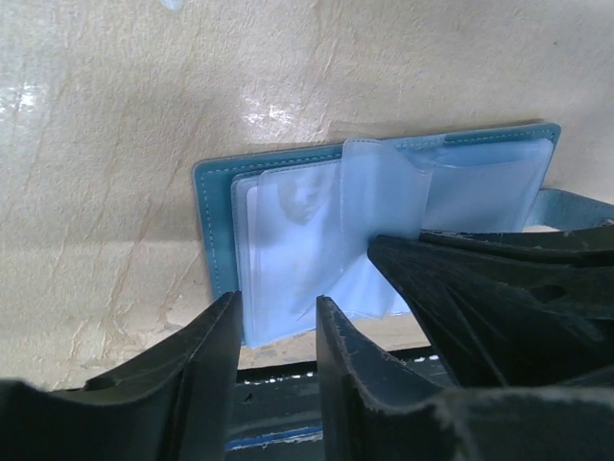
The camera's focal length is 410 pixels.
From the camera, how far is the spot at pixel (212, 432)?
10.6 cm.

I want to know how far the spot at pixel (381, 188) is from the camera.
17.1 cm.

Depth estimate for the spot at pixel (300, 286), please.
19.3 cm.

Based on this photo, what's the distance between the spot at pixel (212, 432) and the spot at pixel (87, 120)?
9.9 cm.

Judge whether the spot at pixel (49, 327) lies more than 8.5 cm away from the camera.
Yes.

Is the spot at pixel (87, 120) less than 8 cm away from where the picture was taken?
No.

